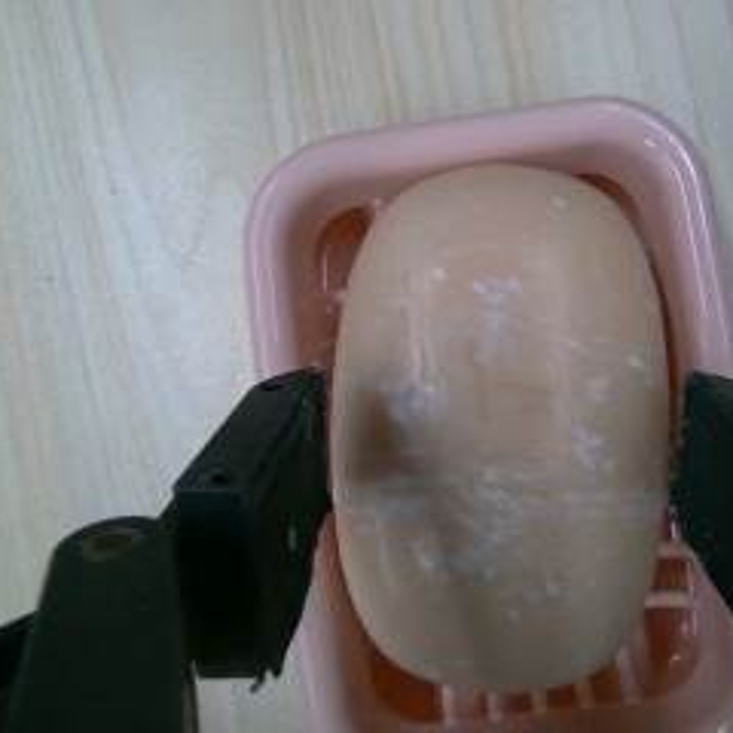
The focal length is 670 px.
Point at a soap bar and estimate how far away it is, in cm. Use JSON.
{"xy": [502, 419], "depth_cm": 8.8}
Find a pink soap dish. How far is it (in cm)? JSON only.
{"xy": [682, 682], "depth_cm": 12.5}
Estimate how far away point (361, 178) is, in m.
0.12
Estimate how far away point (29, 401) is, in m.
0.16
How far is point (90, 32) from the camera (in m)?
0.16
